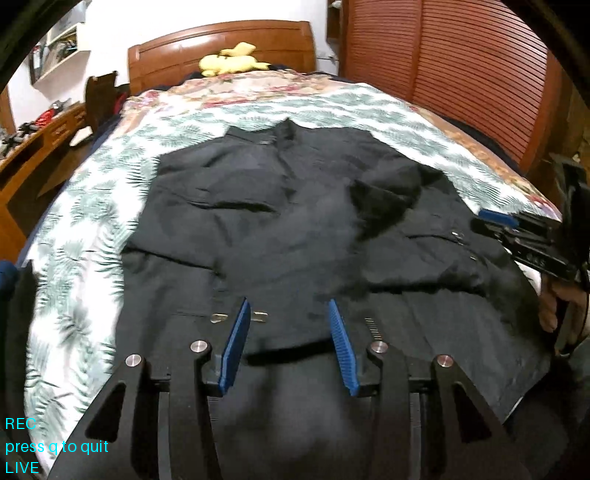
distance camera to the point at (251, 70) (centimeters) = 113.8
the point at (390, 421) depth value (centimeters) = 4.4
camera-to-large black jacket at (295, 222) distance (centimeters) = 23.1
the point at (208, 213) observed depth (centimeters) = 27.9
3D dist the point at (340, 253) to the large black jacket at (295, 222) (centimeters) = 5.7
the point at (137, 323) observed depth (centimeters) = 17.3
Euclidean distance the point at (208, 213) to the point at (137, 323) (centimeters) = 16.2
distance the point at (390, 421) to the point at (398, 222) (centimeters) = 24.5
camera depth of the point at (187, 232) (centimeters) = 25.7
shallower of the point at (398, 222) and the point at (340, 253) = point at (340, 253)
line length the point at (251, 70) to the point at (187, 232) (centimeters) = 143.7
